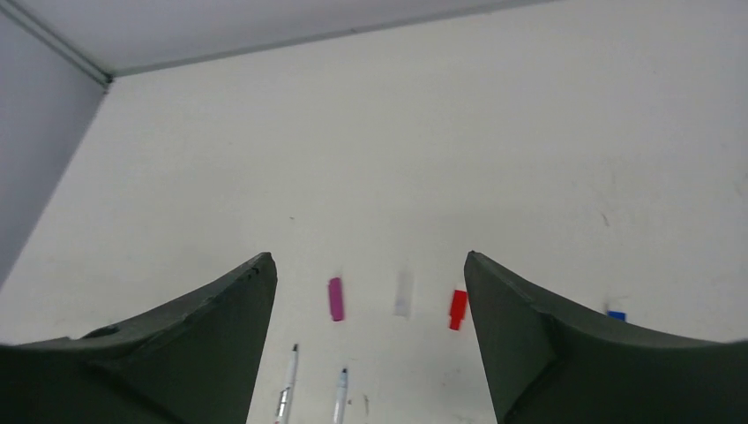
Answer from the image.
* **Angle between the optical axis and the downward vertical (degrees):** 32
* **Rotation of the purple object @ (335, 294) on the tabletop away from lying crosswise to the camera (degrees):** 88
